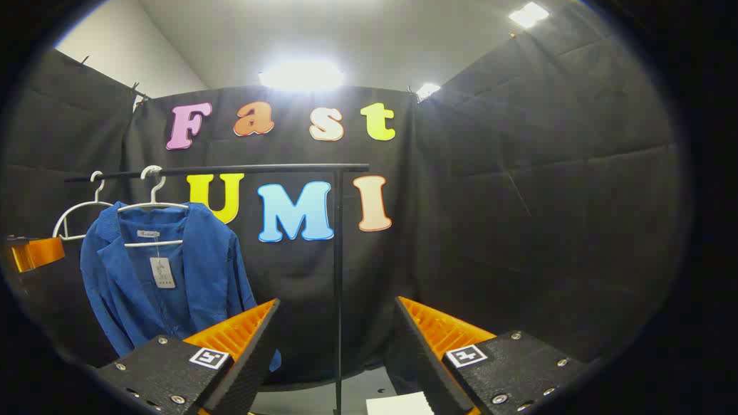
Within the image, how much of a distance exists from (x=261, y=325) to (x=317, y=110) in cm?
124.2

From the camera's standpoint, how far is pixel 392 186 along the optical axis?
112.4cm

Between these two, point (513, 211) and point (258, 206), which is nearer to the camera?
point (513, 211)

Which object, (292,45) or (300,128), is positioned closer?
(300,128)

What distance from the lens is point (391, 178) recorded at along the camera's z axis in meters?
1.130

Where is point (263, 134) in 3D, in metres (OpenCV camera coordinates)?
(-0.536, -0.432, 1.027)

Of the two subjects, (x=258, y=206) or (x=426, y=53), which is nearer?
(x=258, y=206)

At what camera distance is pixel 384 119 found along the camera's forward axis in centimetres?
119.0

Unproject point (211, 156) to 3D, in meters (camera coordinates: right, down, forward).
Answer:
(-0.795, -0.295, 0.925)

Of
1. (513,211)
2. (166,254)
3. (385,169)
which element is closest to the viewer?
(166,254)

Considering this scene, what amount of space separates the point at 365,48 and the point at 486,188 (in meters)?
2.503

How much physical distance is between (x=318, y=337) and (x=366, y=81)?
340.0cm

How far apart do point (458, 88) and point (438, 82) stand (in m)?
2.499

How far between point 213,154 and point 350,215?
79.1cm

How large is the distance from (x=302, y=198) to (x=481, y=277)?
0.835 meters

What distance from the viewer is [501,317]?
1.809ft

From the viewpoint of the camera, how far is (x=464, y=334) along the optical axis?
90mm

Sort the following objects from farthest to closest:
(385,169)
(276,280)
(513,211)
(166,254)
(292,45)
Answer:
(292,45) > (385,169) > (276,280) > (513,211) > (166,254)

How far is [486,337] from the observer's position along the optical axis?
84 millimetres

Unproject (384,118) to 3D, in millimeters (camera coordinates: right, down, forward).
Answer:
(98, -566, 1192)

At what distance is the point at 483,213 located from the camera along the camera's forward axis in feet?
2.433

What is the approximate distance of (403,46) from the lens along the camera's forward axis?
2.052 metres

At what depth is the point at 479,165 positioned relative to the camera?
78.7cm
